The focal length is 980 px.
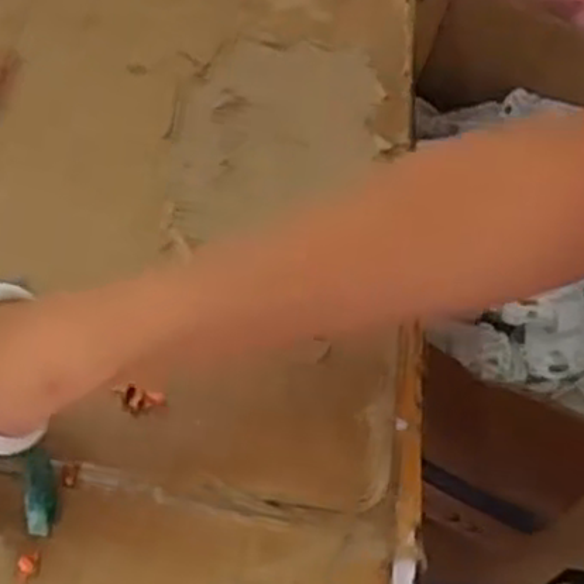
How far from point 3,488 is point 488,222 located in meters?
0.23

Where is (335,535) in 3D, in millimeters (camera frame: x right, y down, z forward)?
(19, 106, 421)

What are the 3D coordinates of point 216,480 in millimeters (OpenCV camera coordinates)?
(-34, 84, 432)

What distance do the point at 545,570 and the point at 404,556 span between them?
0.42 meters

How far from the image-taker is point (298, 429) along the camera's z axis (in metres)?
0.45

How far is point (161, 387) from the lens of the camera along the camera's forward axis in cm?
44.9

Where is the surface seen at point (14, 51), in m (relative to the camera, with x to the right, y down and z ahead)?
(-0.160, -0.138, 0.571)

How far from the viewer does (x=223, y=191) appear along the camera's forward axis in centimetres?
52.9

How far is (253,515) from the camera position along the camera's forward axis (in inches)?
16.68

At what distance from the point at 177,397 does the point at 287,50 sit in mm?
248

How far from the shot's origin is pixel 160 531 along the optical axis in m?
0.42

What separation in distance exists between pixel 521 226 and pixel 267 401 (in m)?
0.15

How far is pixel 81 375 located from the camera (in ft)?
1.16

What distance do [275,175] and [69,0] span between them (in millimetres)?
175

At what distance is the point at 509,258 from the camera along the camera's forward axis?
38.9 centimetres

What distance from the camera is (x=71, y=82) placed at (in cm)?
56.5

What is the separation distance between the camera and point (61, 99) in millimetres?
557
